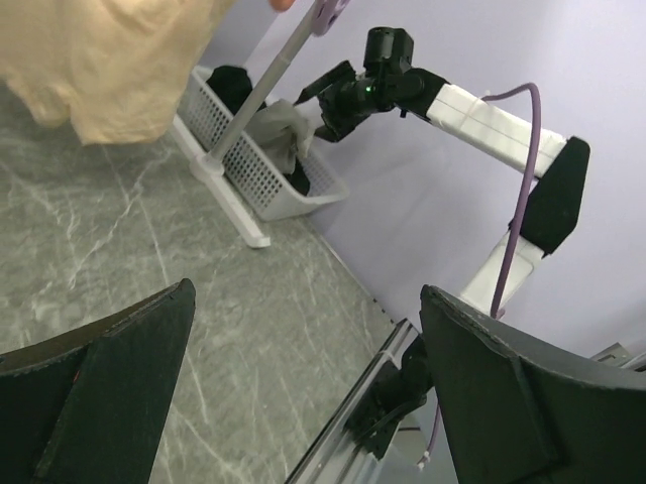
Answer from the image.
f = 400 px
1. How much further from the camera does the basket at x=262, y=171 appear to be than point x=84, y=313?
297 mm
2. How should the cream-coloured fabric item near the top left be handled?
Grip a fold of the soft fabric gently and lift it slowly so that it does not snag or stretch.
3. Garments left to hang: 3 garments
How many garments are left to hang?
3 garments.
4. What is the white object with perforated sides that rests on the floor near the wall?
A plastic laundry basket.
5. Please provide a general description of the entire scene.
The view shows an indoor area with a grey, marble-patterned floor and a pale wall, with dark gripper fingers in the foreground. A cream-coloured cloth item hangs at the upper left, and a white container holding dark and grey fabric stands near the wall. On the right, a white and black robotic arm with a purple cable extends towards the container.
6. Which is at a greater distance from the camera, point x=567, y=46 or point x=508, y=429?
Point x=567, y=46
